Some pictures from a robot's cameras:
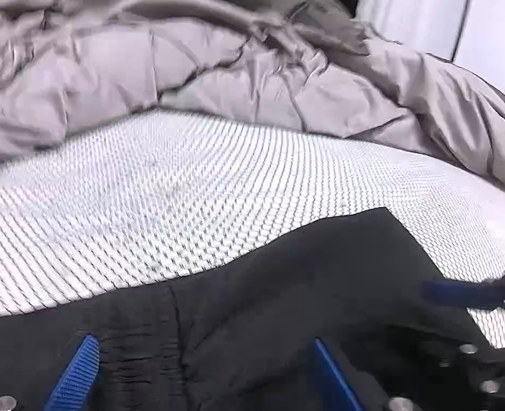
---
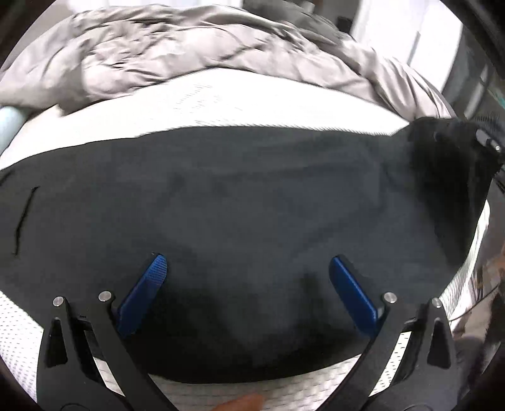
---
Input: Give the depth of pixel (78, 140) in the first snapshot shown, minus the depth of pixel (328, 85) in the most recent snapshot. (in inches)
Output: -4.7 inches
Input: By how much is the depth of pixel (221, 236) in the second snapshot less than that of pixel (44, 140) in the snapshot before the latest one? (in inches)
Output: 9.2 inches
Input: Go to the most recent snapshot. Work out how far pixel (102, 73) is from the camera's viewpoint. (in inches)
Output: 12.3 inches
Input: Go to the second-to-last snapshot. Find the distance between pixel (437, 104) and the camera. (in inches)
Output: 27.2 inches
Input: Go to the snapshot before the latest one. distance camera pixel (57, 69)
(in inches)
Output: 16.6 inches
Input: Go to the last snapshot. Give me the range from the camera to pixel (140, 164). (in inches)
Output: 7.5 inches
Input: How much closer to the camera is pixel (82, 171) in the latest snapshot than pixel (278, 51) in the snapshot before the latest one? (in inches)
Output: 19.4 inches
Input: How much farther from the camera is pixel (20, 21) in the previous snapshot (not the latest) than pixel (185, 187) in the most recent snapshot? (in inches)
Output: 11.4 inches
